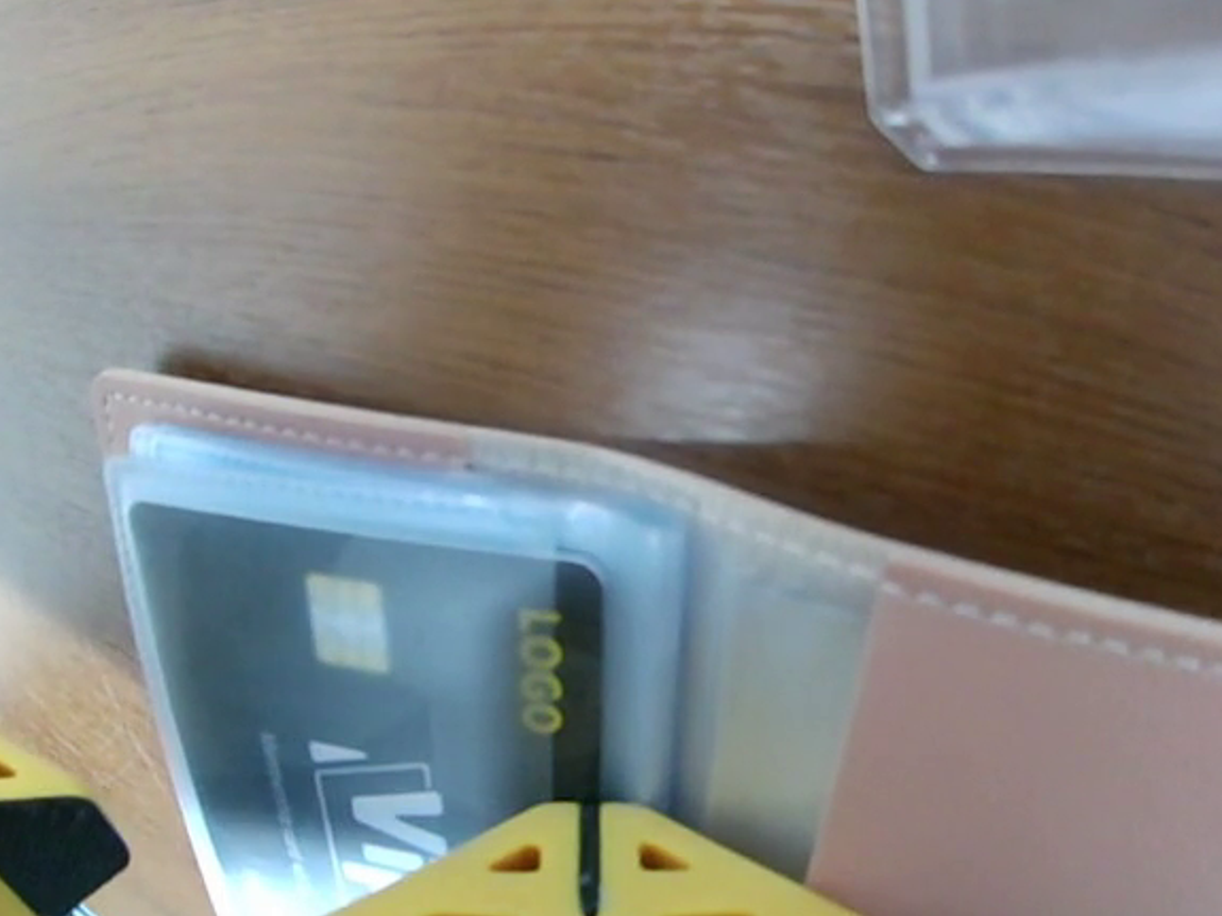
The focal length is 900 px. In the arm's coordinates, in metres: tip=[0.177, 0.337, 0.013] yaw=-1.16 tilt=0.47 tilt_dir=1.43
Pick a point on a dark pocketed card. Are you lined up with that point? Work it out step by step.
Dark pocketed card: at (377, 696)
Going straight down, the gripper lands at: (647, 803)
Error right in the picture ~ -0.023 m
Error up in the picture ~ 0.017 m
Picture right, in the arm's axes = (cos(yaw), sin(yaw)) = (cos(-1.16), sin(-1.16)) = (0.399, -0.917)
Picture up, in the arm's axes = (-sin(yaw), cos(yaw)) = (0.917, 0.399)
Move = error right * picture right + error up * picture up = -0.023 * (0.399, -0.917) + 0.017 * (0.917, 0.399) = (0.006, 0.028) m
Goal = tip + move = (0.177, 0.337) + (0.006, 0.028) = (0.183, 0.365) m
Distance to move = sqrt(0.006**2 + 0.028**2) = 0.029 m
Lined up (within 0.02 m)? 0.029 >= 0.02, so no
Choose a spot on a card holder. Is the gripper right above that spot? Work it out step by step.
Card holder: at (1008, 764)
Going straight down, the gripper lands at: (647, 803)
Error right in the picture ~ 0.036 m
Error up in the picture ~ 0.026 m
Picture right, in the arm's axes = (cos(yaw), sin(yaw)) = (cos(-1.16), sin(-1.16)) = (0.399, -0.917)
Picture up, in the arm's axes = (-sin(yaw), cos(yaw)) = (0.917, 0.399)
Move = error right * picture right + error up * picture up = 0.036 * (0.399, -0.917) + 0.026 * (0.917, 0.399) = (0.038, -0.023) m
Goal = tip + move = (0.177, 0.337) + (0.038, -0.023) = (0.215, 0.314) m
Distance to move = sqrt(0.038**2 + (-0.023)**2) = 0.044 m
Lined up (within 0.02 m)? 0.044 >= 0.02, so no
